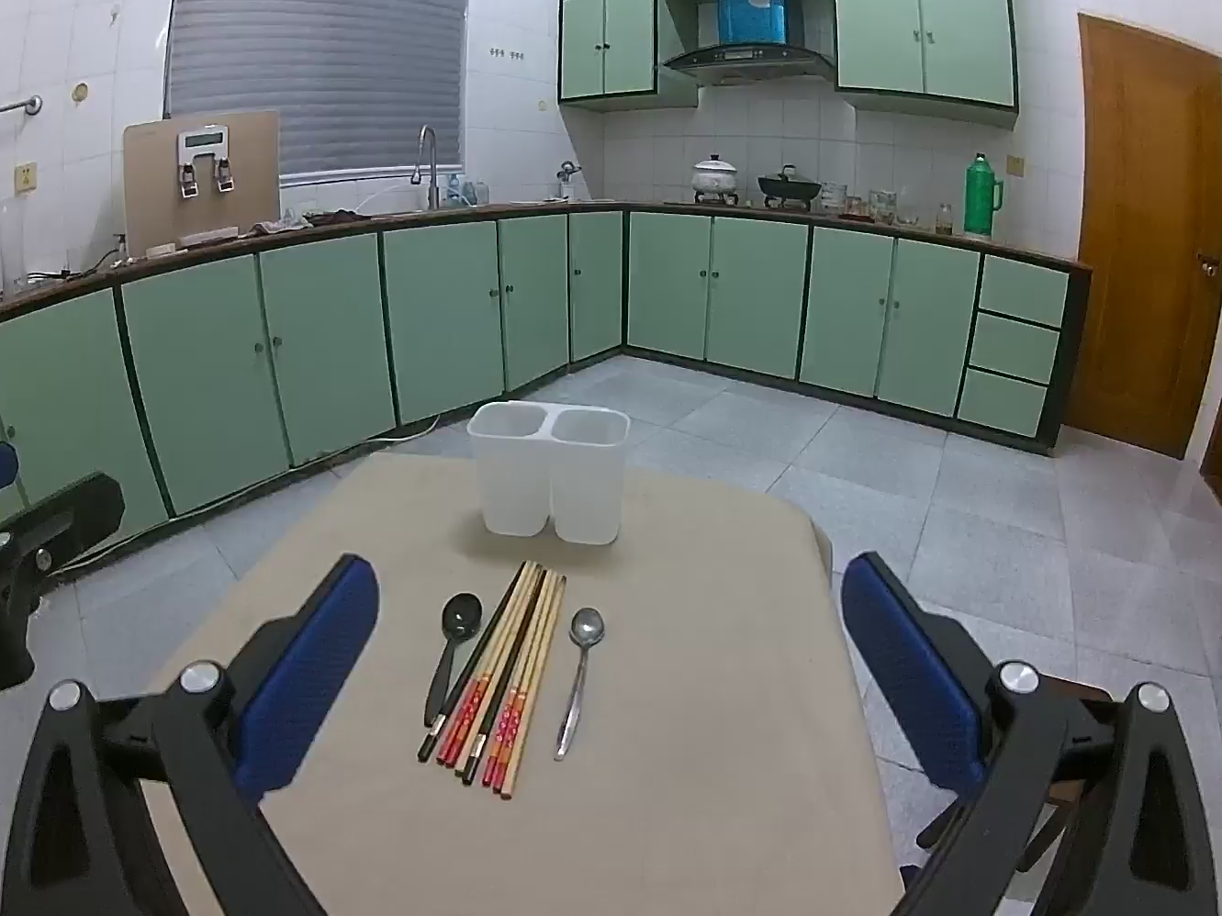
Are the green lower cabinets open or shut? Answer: Shut
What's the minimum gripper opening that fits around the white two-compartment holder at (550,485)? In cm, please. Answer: I'd put it at 14.5 centimetres.
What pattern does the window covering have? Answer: Horizontal slats
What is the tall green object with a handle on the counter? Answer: It is a thermos flask.
